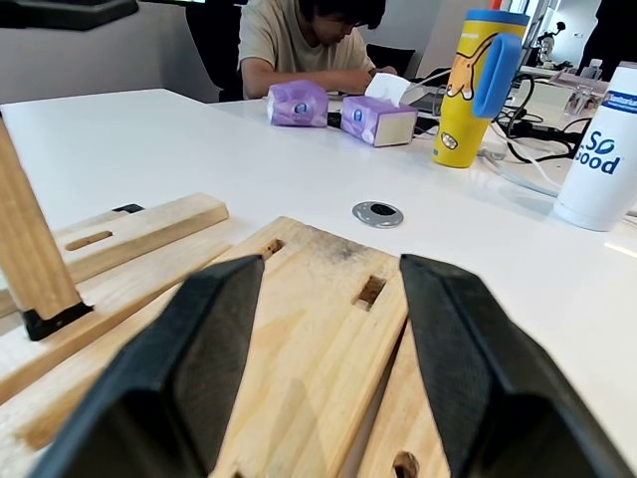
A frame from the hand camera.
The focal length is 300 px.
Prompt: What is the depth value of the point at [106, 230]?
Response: ~22.9 cm

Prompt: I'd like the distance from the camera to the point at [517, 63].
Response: ~37.5 cm

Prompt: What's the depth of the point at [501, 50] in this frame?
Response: ~38.0 cm

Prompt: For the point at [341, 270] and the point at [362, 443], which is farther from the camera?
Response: the point at [341, 270]

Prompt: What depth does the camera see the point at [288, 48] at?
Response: ~97.8 cm

